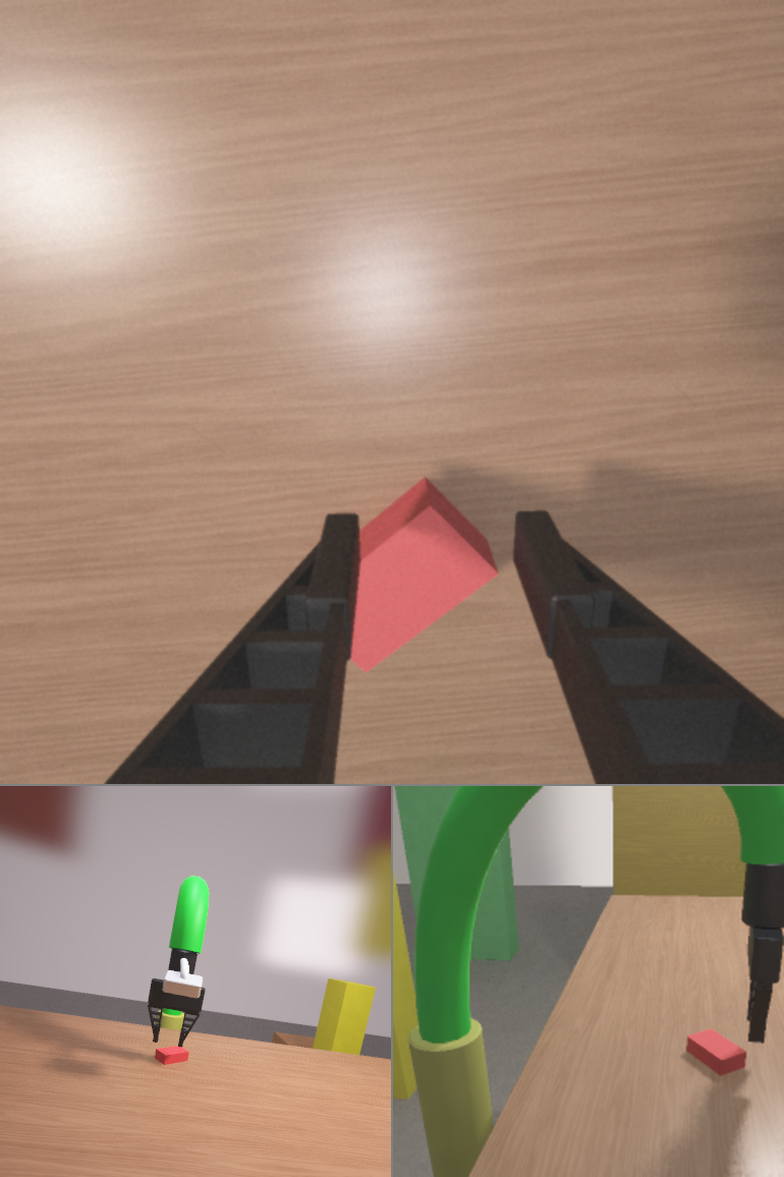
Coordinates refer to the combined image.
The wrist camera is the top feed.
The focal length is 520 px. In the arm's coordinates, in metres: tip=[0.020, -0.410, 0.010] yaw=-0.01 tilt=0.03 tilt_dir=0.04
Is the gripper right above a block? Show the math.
Block: at (415, 570)
Spot straight below the gripper: (422, 460)
Error right in the image: about -0.005 m
Error up in the image: about -0.031 m
Image right, in the arm's axes = (cos(yaw), sin(yaw)) = (cos(-0.01), sin(-0.01)) = (1.000, -0.010)
Image up, in the arm's axes = (-sin(yaw), cos(yaw)) = (0.010, 1.000)
Move = error right * image right + error up * image up = -0.005 * (1.000, -0.010) + (-0.031) * (0.010, 1.000) = (-0.005, -0.031) m
Goal = tip + move = (0.020, -0.410) + (-0.005, -0.031) = (0.015, -0.441) m
Length of the move = sqrt((-0.005)^2 + (-0.031)^2) = 0.031 m
Lined up (within 0.02 m)? 0.031 >= 0.02, so no
